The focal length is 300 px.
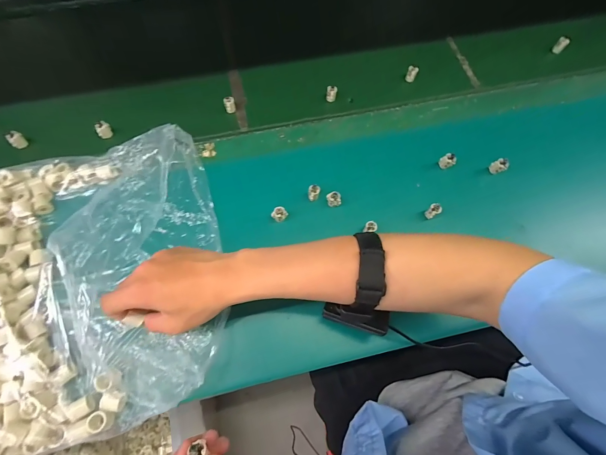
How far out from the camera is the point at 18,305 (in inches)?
13.67

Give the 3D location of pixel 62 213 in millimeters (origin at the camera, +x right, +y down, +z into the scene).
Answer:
(-323, -19, 396)

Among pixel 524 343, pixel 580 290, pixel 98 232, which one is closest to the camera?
pixel 580 290

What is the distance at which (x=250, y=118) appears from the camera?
815 mm

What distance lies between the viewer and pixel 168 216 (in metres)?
0.404

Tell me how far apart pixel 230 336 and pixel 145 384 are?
0.102 m

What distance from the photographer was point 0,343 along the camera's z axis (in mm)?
313

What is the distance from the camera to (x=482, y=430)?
30.3cm

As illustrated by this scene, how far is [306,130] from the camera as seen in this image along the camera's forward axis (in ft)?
1.536

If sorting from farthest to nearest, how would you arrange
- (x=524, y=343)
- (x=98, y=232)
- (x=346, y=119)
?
(x=346, y=119), (x=98, y=232), (x=524, y=343)

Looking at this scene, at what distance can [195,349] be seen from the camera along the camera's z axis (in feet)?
1.133

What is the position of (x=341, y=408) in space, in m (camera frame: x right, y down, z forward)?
(0.063, 0.300, 0.491)

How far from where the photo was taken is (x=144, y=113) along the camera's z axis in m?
0.507

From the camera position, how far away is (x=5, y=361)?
0.305 metres

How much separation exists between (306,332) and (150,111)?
0.450 m

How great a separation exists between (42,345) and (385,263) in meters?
0.378

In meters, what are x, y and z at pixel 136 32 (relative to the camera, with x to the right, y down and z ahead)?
(-0.361, -0.422, 0.641)

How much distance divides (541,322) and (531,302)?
1.5 centimetres

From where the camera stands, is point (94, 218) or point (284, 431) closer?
point (94, 218)

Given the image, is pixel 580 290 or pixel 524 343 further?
pixel 524 343

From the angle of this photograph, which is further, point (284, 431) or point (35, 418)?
point (284, 431)

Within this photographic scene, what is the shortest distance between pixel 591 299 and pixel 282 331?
0.986ft

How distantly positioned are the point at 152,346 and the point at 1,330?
0.490 feet
